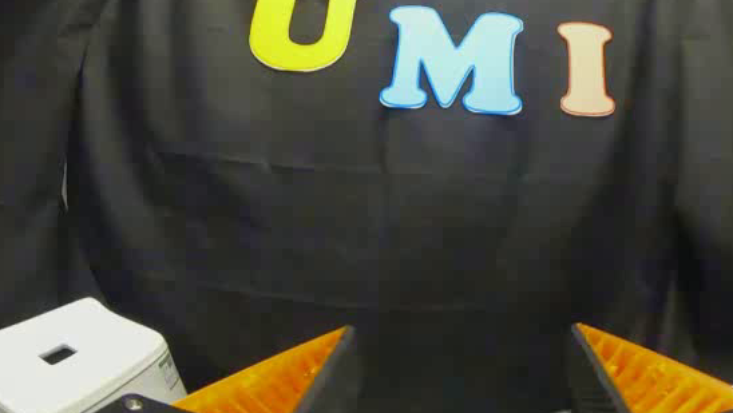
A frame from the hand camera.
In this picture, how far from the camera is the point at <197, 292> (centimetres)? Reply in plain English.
The depth is 116.5 cm.
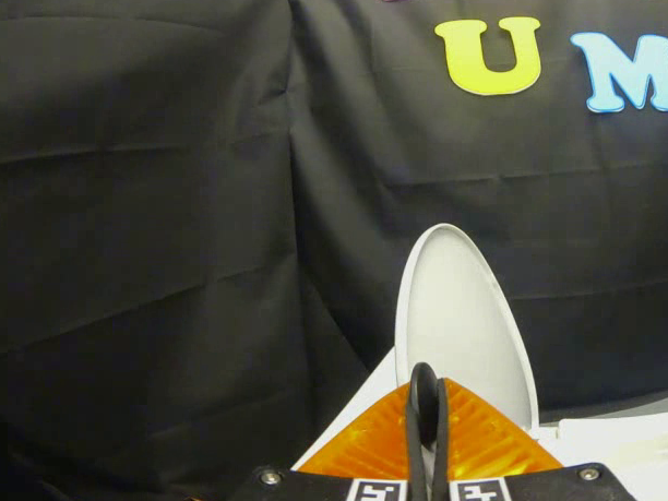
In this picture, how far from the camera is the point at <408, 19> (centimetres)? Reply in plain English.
The depth is 92.9 cm.
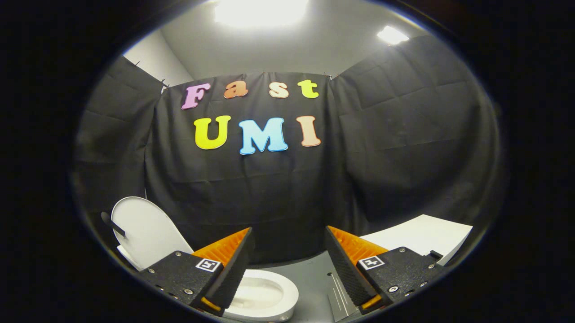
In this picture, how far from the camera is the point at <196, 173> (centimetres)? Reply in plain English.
The depth is 96.4 cm.
